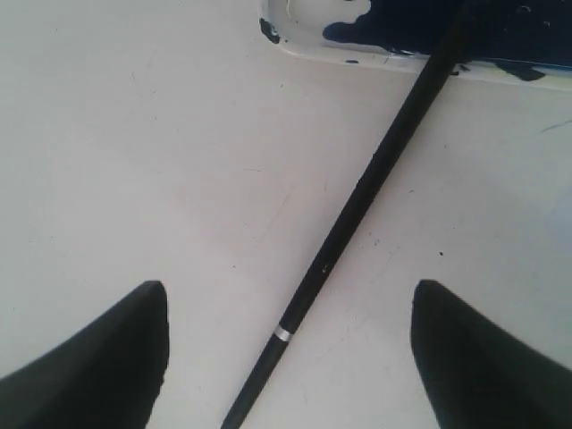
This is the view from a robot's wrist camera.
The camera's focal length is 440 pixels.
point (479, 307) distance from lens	22.5 cm.
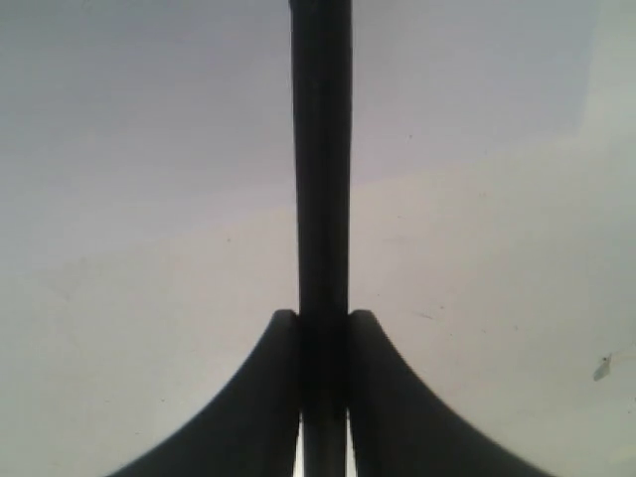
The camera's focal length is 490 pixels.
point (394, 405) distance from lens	7.7 cm.
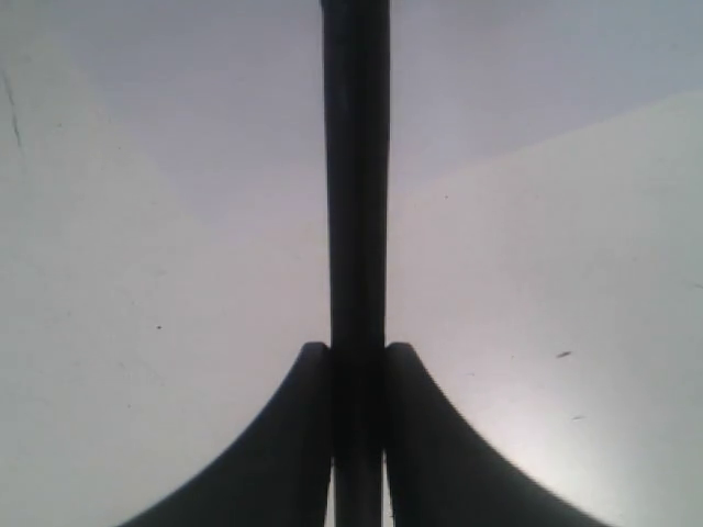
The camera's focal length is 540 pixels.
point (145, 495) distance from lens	29.9 cm.
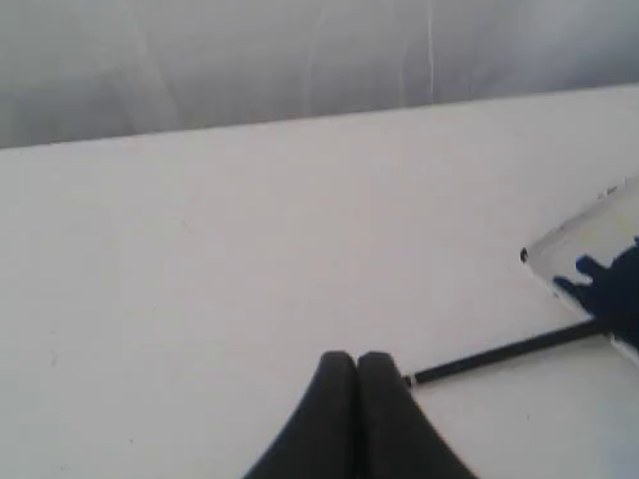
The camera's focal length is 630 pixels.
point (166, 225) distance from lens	64.6 cm.
